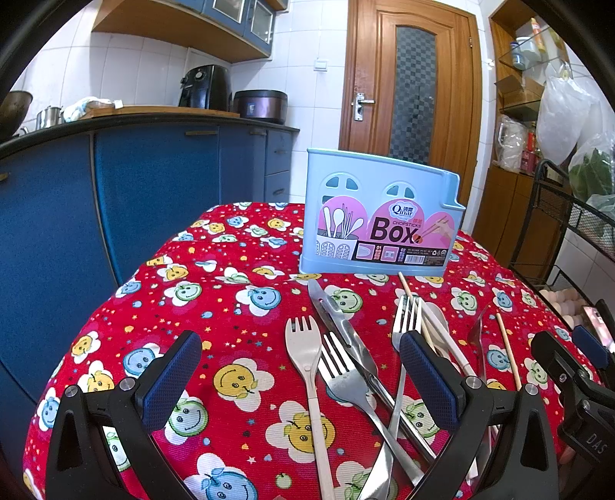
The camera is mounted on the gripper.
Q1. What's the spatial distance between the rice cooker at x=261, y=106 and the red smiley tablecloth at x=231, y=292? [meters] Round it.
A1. 1.20

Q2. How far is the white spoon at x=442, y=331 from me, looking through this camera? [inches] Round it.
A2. 7

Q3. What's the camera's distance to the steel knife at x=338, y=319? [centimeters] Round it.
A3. 19

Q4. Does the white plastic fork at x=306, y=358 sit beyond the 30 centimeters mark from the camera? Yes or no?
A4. no

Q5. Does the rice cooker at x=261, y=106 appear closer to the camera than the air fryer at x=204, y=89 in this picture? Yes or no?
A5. no

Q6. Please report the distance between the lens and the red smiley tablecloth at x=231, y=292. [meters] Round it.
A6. 0.21

